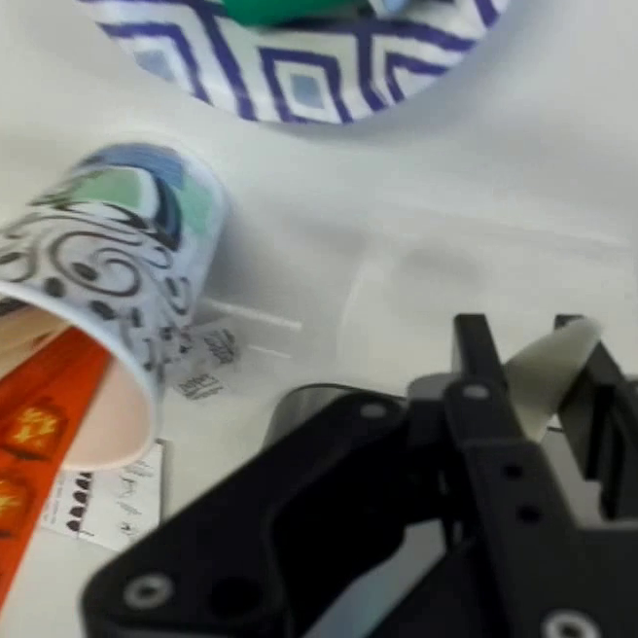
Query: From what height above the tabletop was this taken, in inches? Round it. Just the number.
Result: 10
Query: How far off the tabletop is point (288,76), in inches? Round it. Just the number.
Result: 1
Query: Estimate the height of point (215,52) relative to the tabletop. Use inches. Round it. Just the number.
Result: 1
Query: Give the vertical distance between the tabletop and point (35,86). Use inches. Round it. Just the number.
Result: 0
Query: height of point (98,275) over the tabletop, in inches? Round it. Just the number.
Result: 4
